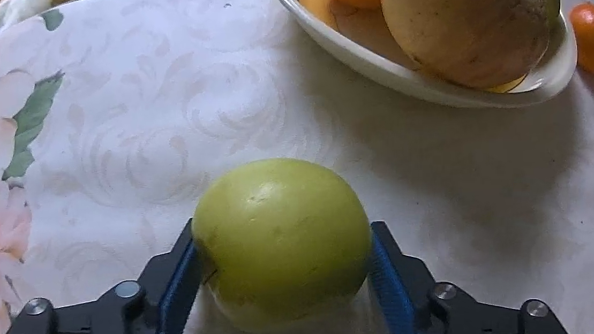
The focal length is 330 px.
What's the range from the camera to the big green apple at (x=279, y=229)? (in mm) 81
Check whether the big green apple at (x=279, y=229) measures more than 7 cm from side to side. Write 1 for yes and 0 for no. 0
